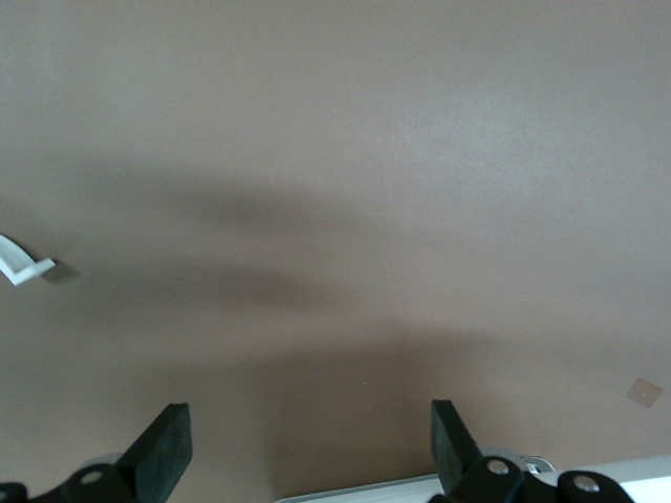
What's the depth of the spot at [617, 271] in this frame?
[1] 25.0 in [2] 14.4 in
2
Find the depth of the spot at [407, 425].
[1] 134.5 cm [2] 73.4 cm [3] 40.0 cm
3
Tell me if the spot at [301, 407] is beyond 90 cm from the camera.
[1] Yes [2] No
2
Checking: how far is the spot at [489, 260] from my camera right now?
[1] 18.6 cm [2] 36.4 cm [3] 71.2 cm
2
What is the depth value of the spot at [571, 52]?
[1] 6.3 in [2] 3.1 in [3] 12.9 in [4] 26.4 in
3
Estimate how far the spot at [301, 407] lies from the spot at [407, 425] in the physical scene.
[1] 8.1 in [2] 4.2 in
2
